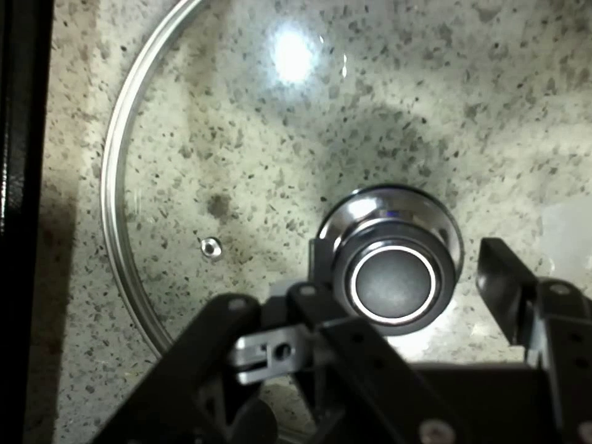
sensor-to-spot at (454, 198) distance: 206 millimetres
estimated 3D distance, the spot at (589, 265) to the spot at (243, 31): 192 millimetres
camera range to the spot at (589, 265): 207 millimetres
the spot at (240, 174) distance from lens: 216 millimetres
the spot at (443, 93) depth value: 192 millimetres
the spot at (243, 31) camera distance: 196 millimetres
